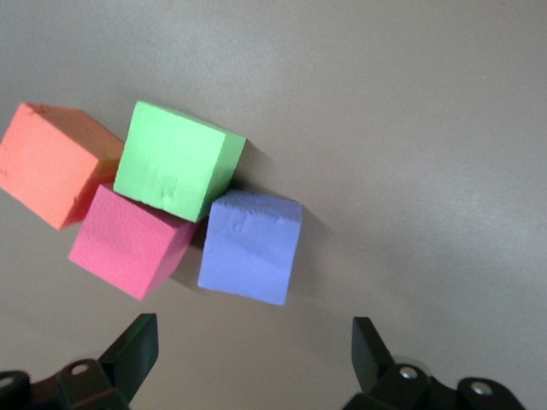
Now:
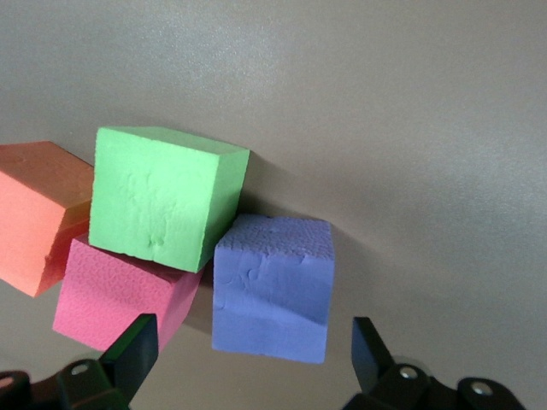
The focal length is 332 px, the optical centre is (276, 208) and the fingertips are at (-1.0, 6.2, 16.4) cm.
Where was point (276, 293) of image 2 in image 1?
[254, 244]
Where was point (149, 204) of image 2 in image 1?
[167, 164]
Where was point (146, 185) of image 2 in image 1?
[167, 149]
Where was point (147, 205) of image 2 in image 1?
[164, 165]
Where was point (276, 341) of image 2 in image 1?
[249, 283]
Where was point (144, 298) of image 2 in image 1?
[149, 238]
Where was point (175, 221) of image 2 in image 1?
[185, 180]
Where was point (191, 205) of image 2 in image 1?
[199, 169]
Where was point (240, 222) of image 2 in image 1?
[231, 193]
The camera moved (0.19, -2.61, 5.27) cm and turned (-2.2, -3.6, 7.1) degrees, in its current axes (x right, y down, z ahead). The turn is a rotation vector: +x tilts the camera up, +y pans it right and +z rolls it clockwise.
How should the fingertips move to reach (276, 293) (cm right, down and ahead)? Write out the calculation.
In image 1: (254, 244)
Lens distortion: small
Without the rotation = (254, 244) rotated by (2.2, 3.6, -7.1) degrees = (279, 232)
Parallax in y = 232 − 293 = -61 px
Pixels from centre = 232 − 208 = 24 px
Depth = (focal length × move down − pixels from centre × move ahead) ÷ parallax = (332 × (-2.61) − 24 × 5.27) ÷ (-61) = (-866.52 − 126.48) ÷ (-61) = -993 ÷ (-61) = 16.3 cm
Right of the camera = (x − centre x) × depth ÷ focal length = (276 − 276) × 16.3 ÷ 332 = 0.0 cm
Down from the camera = (y − centre y) × depth ÷ focal length = (293 − 208) × 16.3 ÷ 332 = 4.2 cm
Offset = (right, down, depth) − fingertips = (0.0, 4.2, 16.3) − (-1.0, 6.2, 16.4) = (1.0, -2.0, -0.1) cm
Between the fingers? no
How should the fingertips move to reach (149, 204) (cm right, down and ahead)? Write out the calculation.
In image 1: (167, 164)
Lens distortion: small
Without the rotation = (167, 164) rotated by (2.2, 3.6, -7.1) degrees = (184, 164)
Parallax in y = 164 − 204 = -40 px
Pixels from centre = 164 − 208 = -44 px
Depth = (focal length × move down − pixels from centre × move ahead) ÷ parallax = (332 × (-2.61) − (-44) × 5.27) ÷ (-40) = (-866.52 − (-231.88)) ÷ (-40) = -634.64 ÷ (-40) = 15.9 cm
Right of the camera = (x − centre x) × depth ÷ focal length = (149 − 276) × 15.9 ÷ 332 = -6.1 cm
Down from the camera = (y − centre y) × depth ÷ focal length = (204 − 208) × 15.9 ÷ 332 = -0.2 cm
Offset = (right, down, depth) − fingertips = (-6.1, -0.2, 15.9) − (-1.0, 6.2, 16.4) = (-5.1, -6.4, -0.5) cm
Between the fingers? no
